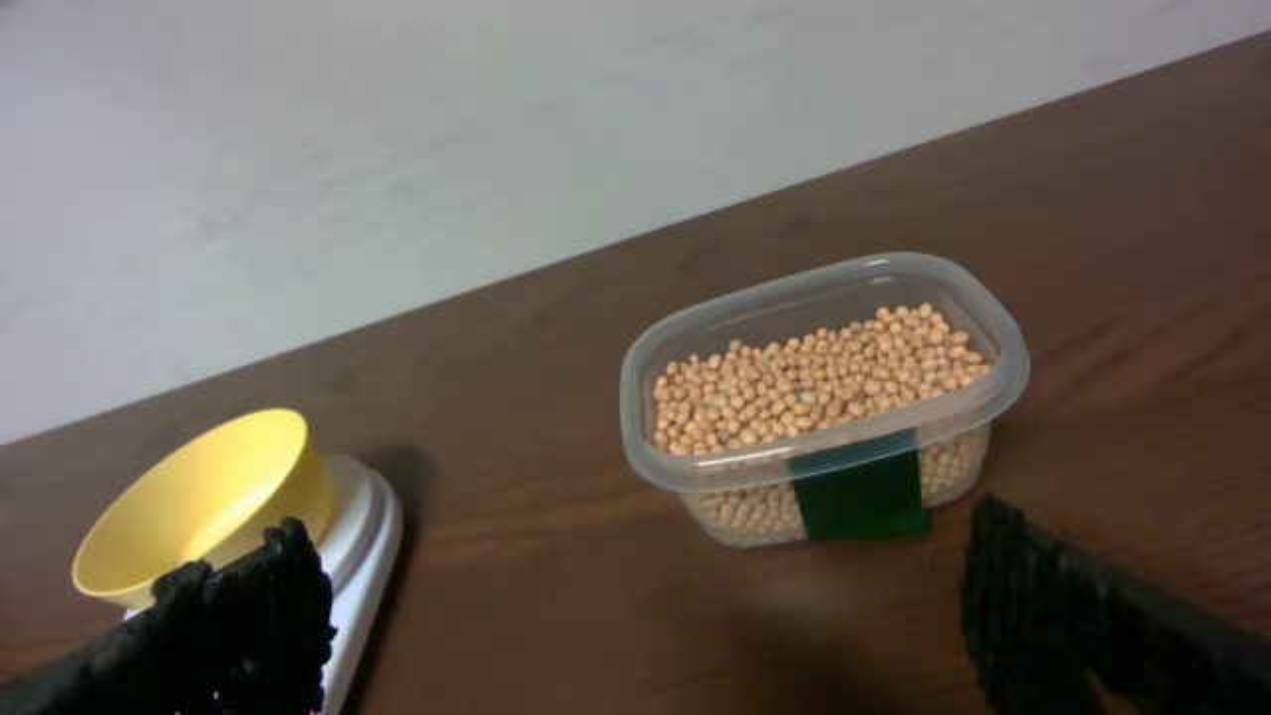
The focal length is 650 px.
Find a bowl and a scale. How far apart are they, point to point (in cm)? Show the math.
Bowl: pixel (241, 479), depth ≈ 36.9 cm
Scale: pixel (360, 543), depth ≈ 33.2 cm
Offset across the image ≈ 8.9 cm
Depth offset = 36.9 - 33.2 = 3.7 cm
Distance = √(offset across the image² + depth offset²) = √(8.9² + 3.7²) = 9.6 cm
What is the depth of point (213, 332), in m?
0.655
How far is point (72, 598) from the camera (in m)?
0.439
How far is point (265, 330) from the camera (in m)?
0.656
